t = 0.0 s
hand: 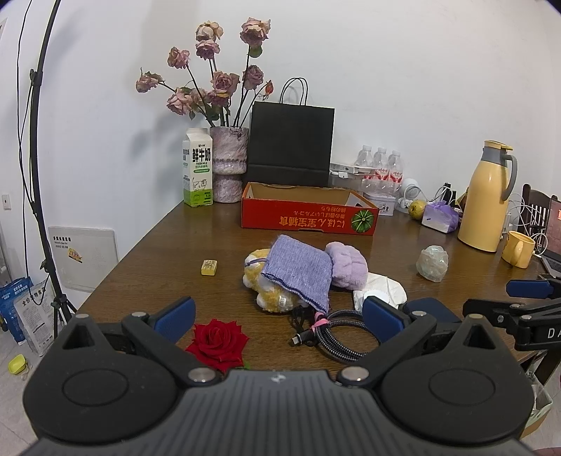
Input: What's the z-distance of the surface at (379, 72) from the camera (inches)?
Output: About 31.5 inches
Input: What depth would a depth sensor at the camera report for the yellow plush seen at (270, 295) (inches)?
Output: About 11.8 inches
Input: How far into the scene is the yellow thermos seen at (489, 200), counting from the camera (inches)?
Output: About 21.5 inches
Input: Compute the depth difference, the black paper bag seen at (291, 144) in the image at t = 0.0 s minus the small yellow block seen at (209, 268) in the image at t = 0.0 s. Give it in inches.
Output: About 15.0 inches
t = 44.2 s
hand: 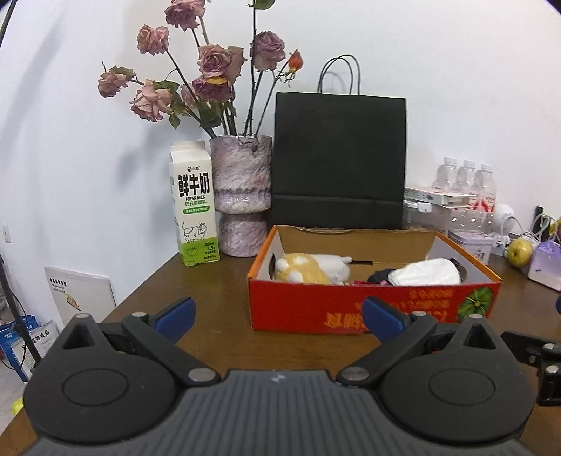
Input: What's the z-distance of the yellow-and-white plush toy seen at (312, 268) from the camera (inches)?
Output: About 13.7 inches
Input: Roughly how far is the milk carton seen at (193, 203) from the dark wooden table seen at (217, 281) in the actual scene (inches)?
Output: About 5.8 inches
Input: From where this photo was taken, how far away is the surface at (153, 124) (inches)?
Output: About 23.0 inches
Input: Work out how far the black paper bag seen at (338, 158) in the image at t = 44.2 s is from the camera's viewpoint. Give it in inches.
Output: About 18.3 inches
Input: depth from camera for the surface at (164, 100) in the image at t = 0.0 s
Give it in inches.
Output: About 31.2 inches
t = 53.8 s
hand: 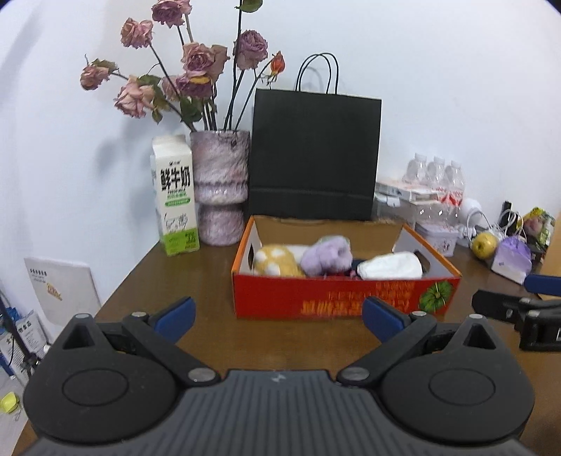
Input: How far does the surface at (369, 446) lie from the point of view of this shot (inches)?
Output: About 1.4 inches
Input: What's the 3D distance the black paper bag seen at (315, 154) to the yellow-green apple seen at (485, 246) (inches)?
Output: About 18.7 inches
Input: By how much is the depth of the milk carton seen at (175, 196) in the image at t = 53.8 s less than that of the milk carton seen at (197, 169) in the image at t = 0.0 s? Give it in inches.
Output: 10.2 inches
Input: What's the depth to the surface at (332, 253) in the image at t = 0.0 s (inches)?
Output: About 15.4 inches
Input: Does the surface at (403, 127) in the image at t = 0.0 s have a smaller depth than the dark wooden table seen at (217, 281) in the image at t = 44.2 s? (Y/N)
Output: N
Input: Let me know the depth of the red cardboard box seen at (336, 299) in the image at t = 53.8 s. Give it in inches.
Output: About 12.8 inches
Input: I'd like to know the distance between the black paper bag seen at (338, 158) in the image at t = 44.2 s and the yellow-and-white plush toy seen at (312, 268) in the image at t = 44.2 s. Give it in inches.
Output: About 9.0 inches
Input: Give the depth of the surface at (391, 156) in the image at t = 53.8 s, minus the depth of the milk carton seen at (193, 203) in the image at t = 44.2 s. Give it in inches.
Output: 5.6 inches
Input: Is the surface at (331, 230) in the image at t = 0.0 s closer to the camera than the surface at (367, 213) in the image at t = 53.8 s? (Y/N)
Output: N
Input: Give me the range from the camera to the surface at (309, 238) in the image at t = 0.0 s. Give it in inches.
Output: About 22.9 inches
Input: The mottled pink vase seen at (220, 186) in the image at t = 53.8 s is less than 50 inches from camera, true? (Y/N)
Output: Y
